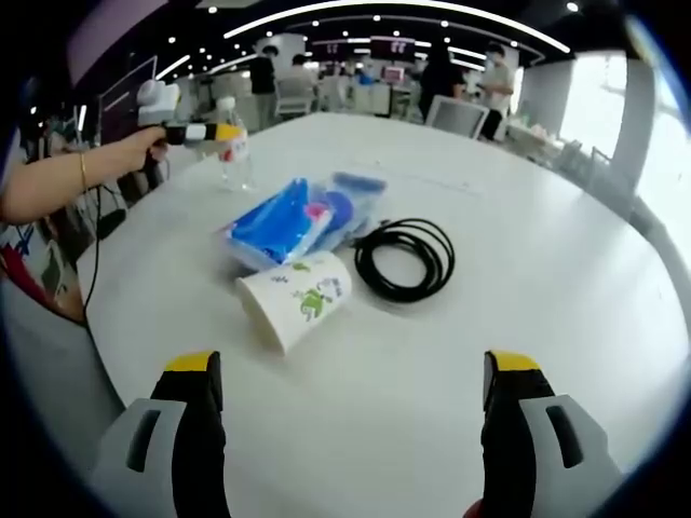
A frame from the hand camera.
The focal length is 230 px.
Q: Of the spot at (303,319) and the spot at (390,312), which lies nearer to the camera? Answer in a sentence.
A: Of the spot at (390,312) and the spot at (303,319), the one nearer the lens is the spot at (303,319).
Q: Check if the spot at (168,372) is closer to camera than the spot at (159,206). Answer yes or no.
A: Yes
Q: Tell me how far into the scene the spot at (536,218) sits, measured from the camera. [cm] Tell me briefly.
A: The spot at (536,218) lies at roughly 35.2cm from the camera.
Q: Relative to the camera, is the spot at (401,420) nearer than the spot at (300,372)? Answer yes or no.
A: Yes
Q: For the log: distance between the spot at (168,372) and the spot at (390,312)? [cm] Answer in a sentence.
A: As the crow flies, the spot at (168,372) to the spot at (390,312) is 18.6cm.
